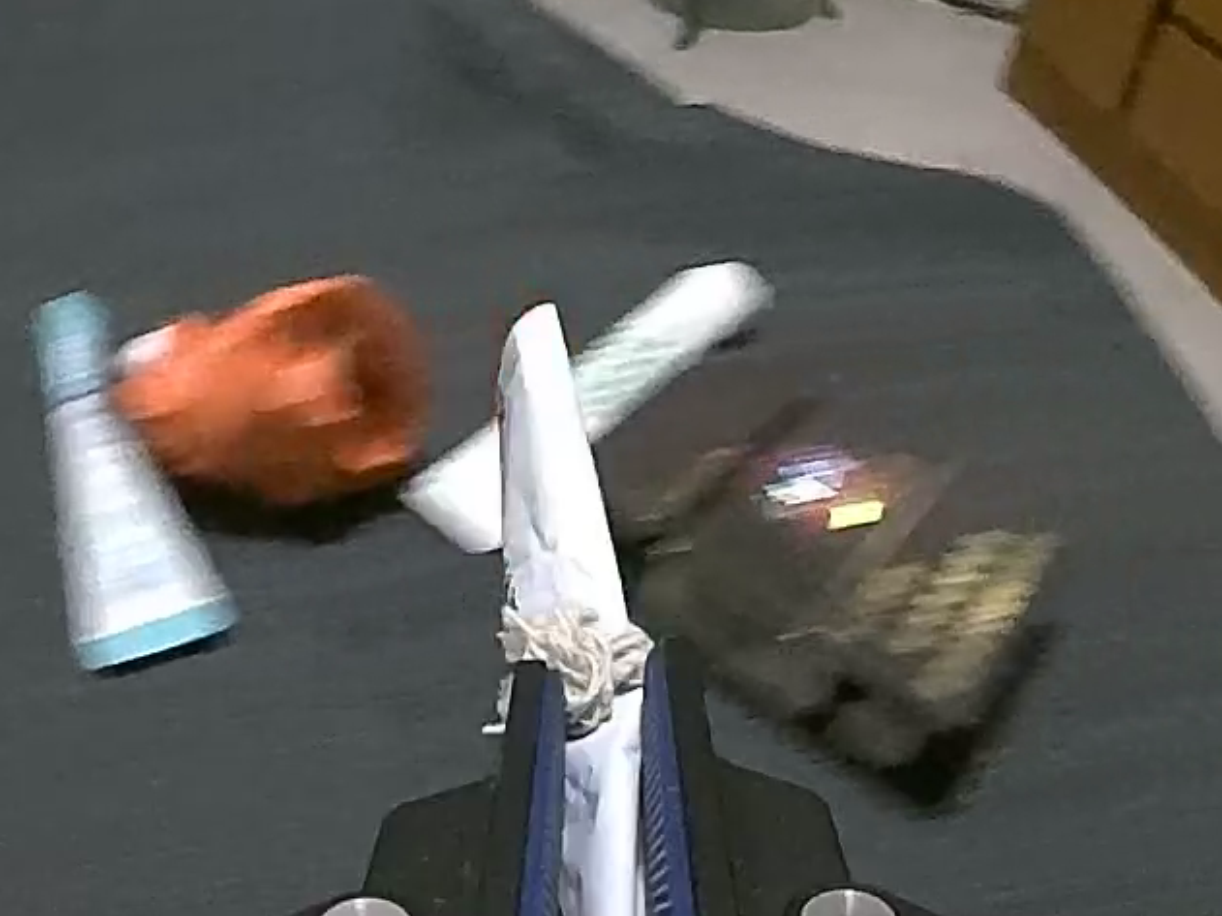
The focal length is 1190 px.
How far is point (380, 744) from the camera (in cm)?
18.8
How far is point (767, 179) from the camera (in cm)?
34.3
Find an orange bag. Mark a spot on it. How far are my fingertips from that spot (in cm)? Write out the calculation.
Where the fingertips would meet: pixel (601, 714), depth: about 13.1 cm
Orange bag: pixel (297, 397), depth: about 20.5 cm
Forward = object depth - fingertip depth = 20.5 - 13.1 = 7.4 cm
Right of the fingertips: about -5.4 cm
Down from the fingertips: about -3.6 cm
Distance = sqrt(forward^2 + right^2 + down^2) = sqrt(7.4^2 + (-5.4)^2 + (-3.6)^2) = 9.8 cm
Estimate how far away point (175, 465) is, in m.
0.212
